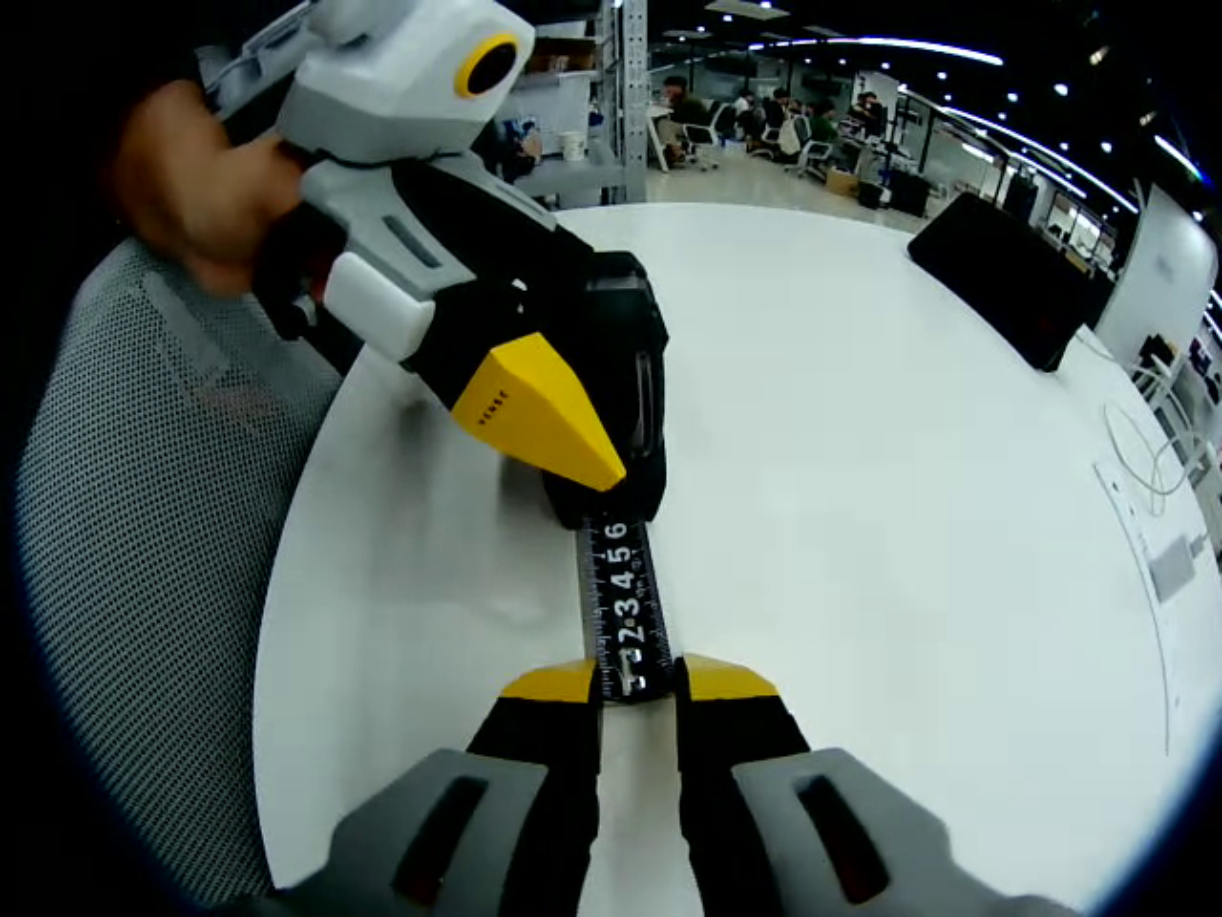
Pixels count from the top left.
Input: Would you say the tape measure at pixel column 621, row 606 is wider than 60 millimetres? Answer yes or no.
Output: No
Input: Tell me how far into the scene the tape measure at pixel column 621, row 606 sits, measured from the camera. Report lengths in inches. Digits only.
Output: 5
